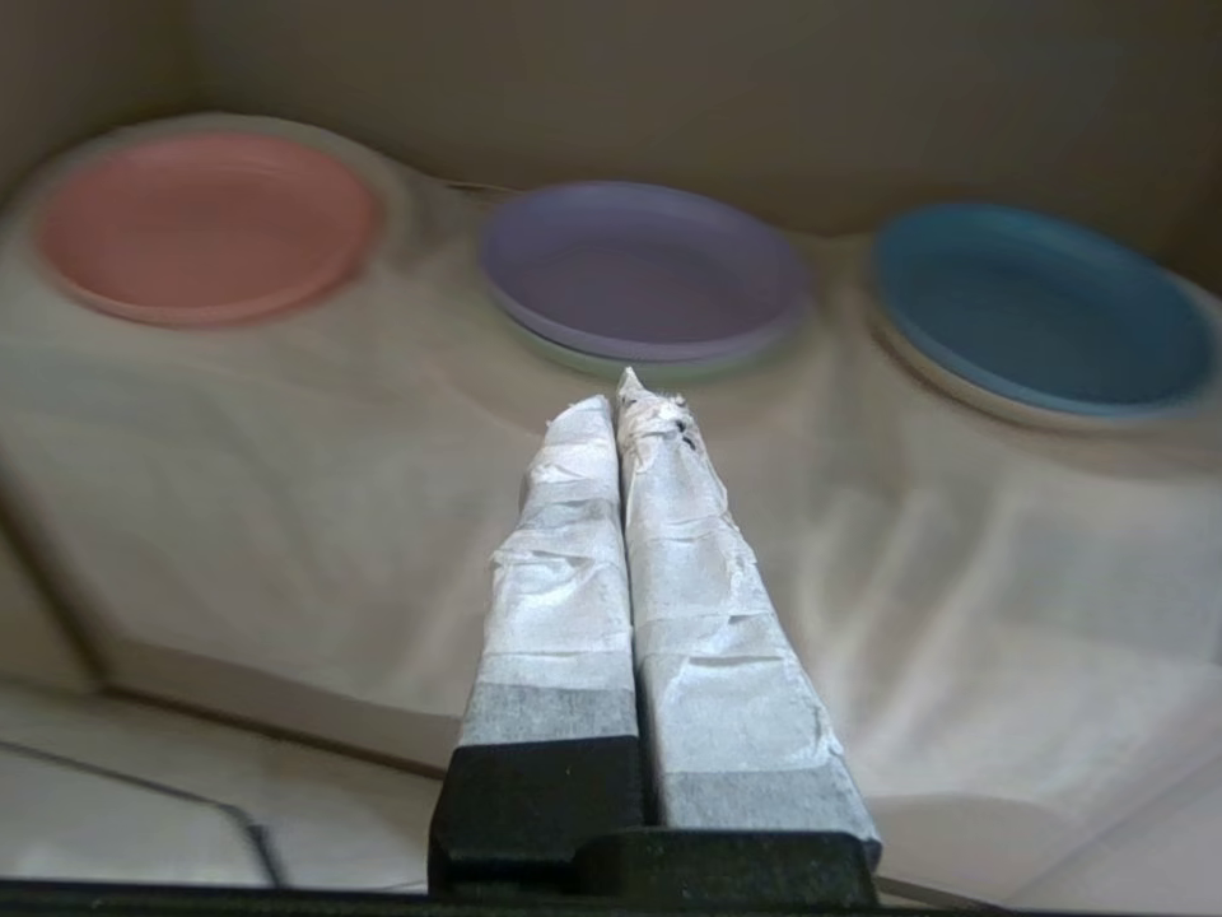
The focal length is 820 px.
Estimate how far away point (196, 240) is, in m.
0.51
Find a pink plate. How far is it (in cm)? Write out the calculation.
Pixel: (206, 227)
Opposite edges: (36, 226), (385, 226)
Size in pixels = 385 - 36 = 349 px
Real size ≈ 20.4 cm
Distance from the camera = focal length × real size / size in pixels = 820 × 20.4 / 349 = 47.9 cm
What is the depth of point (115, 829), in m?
0.51
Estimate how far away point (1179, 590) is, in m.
0.42
